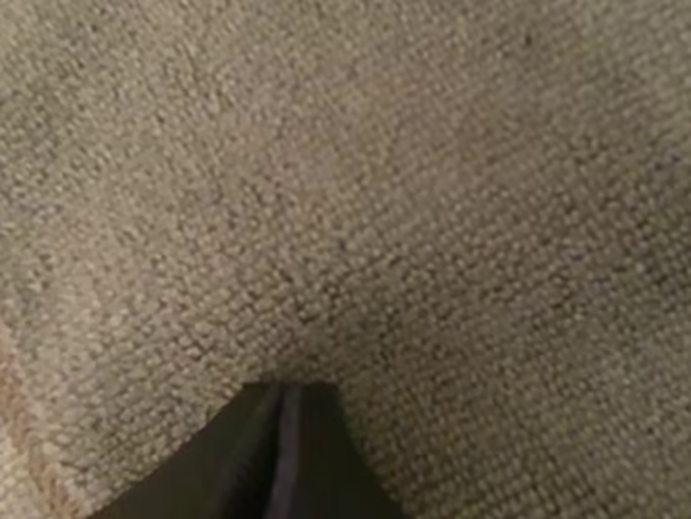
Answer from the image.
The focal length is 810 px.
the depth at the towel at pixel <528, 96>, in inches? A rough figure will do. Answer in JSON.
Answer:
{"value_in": 6}
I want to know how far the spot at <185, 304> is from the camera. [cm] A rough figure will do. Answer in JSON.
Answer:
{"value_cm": 17}
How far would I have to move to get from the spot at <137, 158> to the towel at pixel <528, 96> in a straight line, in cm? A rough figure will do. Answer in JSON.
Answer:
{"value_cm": 8}
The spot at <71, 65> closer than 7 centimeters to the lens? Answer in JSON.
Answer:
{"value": false}
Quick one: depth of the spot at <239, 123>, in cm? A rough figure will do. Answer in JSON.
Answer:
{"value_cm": 17}
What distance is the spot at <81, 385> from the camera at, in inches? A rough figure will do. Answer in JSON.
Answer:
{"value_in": 7}
